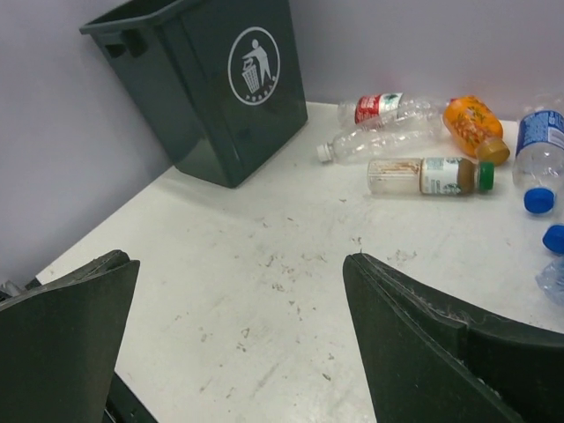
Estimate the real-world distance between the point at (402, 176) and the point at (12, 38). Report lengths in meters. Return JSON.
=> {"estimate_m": 0.689}
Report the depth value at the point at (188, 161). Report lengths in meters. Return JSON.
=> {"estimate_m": 0.784}
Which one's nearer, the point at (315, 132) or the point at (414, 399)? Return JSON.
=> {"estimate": "point at (414, 399)"}
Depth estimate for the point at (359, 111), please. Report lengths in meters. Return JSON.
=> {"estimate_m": 0.757}
